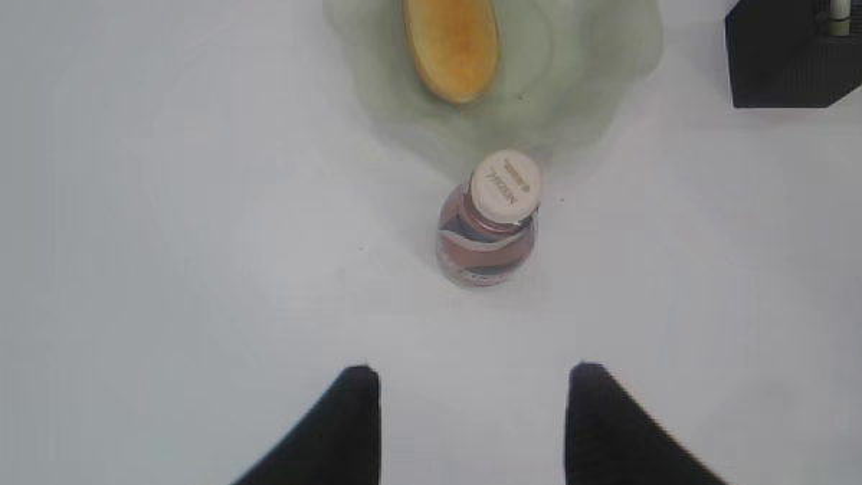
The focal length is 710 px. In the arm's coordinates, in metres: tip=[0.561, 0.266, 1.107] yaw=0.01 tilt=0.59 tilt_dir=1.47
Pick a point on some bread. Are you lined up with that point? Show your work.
Bread: pixel (452, 30)
Going straight down, the gripper lands at: (423, 395)
Offset right in the picture ~ 0.010 m
Offset up in the picture ~ 0.222 m
Picture right, in the arm's axes = (cos(yaw), sin(yaw)) = (cos(0.01), sin(0.01)) = (1.000, 0.010)
Picture up, in the arm's axes = (-sin(yaw), cos(yaw)) = (-0.010, 1.000)
Move = offset right * picture right + offset up * picture up = 0.010 * (1.000, 0.010) + 0.222 * (-0.010, 1.000) = (0.008, 0.222) m
New position = tip + move = (0.561, 0.266) + (0.008, 0.222) = (0.569, 0.488) m
Distance to move = sqrt(0.008**2 + 0.222**2) = 0.222 m
Lined up (within 0.02 m)? 0.222 >= 0.02, so no
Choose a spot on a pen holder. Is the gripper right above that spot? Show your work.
Pen holder: pixel (787, 62)
Going straight down, the gripper lands at: (423, 395)
Offset right in the picture ~ 0.220 m
Offset up in the picture ~ 0.207 m
Picture right, in the arm's axes = (cos(yaw), sin(yaw)) = (cos(0.01), sin(0.01)) = (1.000, 0.010)
Picture up, in the arm's axes = (-sin(yaw), cos(yaw)) = (-0.010, 1.000)
Move = offset right * picture right + offset up * picture up = 0.220 * (1.000, 0.010) + 0.207 * (-0.010, 1.000) = (0.218, 0.209) m
New position = tip + move = (0.561, 0.266) + (0.218, 0.209) = (0.779, 0.475) m
Distance to move = sqrt(0.218**2 + 0.209**2) = 0.302 m
Lined up (within 0.02 m)? 0.302 >= 0.02, so no
